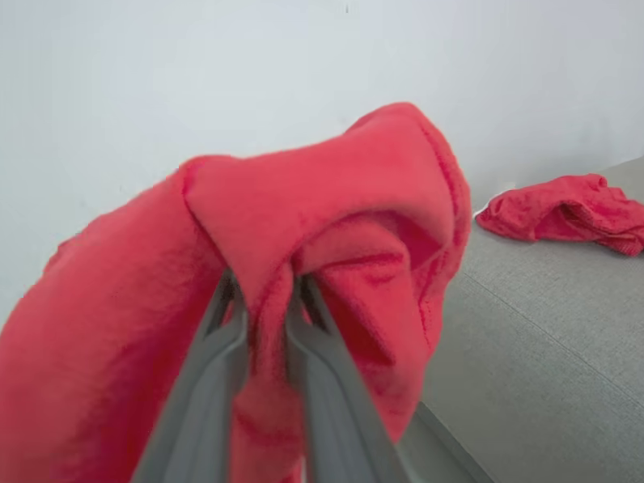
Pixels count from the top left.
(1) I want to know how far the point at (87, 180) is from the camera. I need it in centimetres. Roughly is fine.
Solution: 50 cm
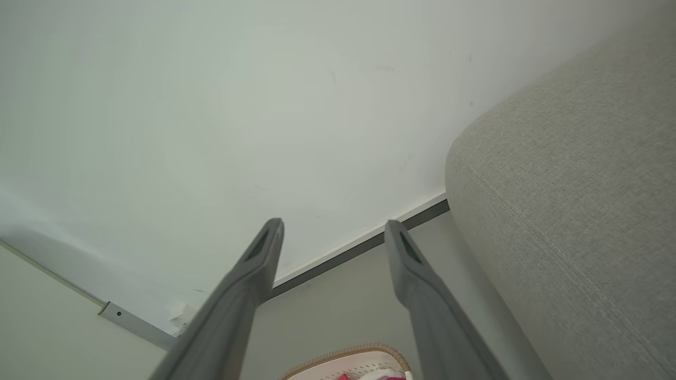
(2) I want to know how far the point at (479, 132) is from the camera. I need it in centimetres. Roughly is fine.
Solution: 36 cm
